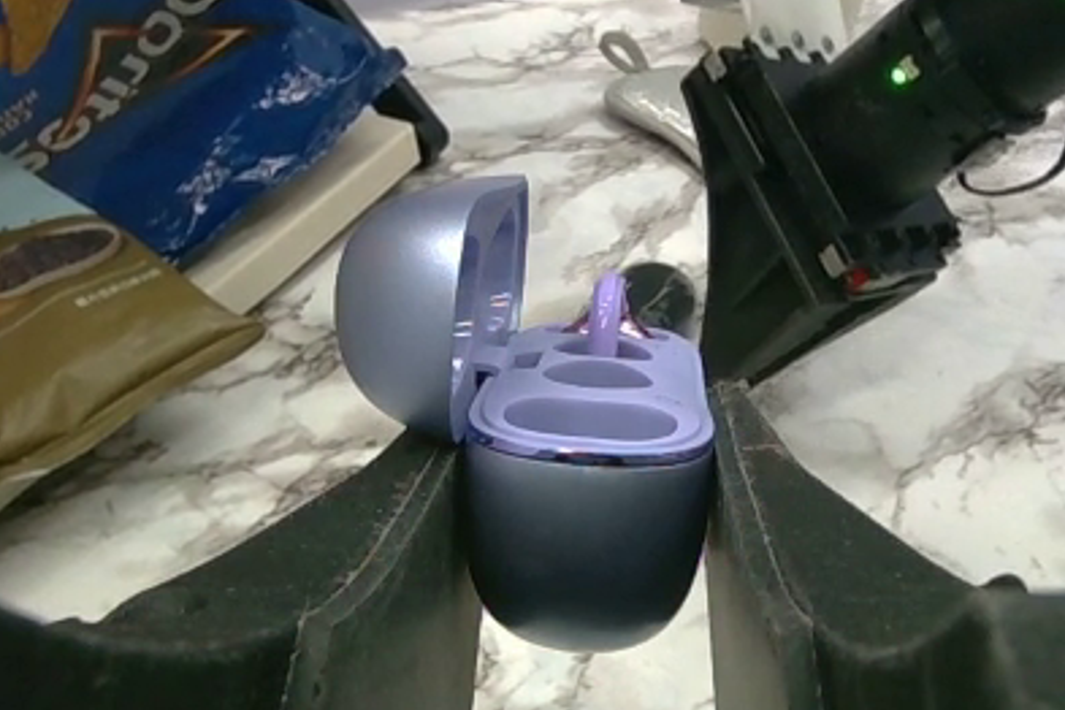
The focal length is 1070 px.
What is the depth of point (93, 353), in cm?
36.1
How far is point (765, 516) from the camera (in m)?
0.095
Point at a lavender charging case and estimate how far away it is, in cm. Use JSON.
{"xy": [592, 445], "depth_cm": 10.7}
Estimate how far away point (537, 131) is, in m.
0.630
